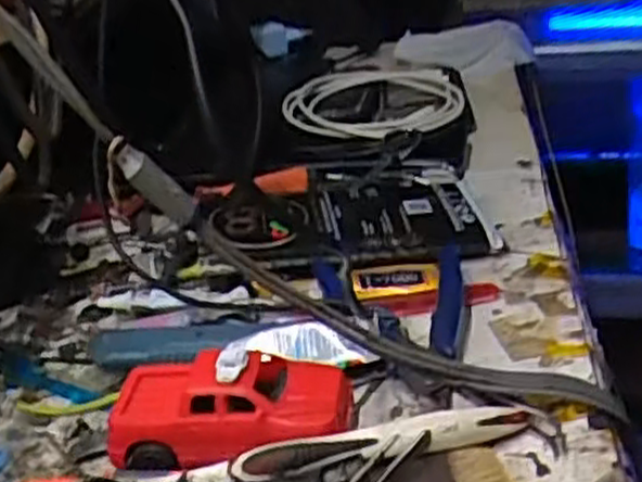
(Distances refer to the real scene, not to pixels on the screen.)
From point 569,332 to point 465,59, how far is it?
458 millimetres

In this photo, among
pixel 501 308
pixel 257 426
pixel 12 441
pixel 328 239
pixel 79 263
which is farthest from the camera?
pixel 79 263

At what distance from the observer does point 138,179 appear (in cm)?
28.3

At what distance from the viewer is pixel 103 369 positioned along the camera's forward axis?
1.353ft

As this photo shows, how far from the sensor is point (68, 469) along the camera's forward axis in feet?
1.191

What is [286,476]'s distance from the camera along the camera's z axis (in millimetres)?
310

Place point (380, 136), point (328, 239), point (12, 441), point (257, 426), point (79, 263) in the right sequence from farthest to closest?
1. point (380, 136)
2. point (79, 263)
3. point (328, 239)
4. point (12, 441)
5. point (257, 426)

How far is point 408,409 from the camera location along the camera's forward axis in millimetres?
367

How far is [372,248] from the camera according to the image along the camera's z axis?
0.472 meters

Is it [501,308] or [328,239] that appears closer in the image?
[501,308]

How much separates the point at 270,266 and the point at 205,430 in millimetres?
146

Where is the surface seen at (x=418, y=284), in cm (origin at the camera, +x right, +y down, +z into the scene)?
(5.1, 2.3, 44.6)

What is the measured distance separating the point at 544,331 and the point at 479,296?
0.141ft

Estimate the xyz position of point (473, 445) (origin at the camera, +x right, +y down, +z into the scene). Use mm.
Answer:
(58, 78, 324)

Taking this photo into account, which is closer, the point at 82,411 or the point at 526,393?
the point at 526,393

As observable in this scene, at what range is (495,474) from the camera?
1.013ft

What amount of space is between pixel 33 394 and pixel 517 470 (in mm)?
233

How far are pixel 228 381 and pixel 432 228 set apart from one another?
19.2cm

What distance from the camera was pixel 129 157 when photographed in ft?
0.916

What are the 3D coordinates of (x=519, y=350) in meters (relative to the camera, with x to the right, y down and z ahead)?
(0.092, 0.051, 0.394)

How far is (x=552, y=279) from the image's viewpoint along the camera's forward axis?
17.45 inches

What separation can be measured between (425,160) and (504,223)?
0.102m

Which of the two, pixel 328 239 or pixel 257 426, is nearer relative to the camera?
pixel 257 426
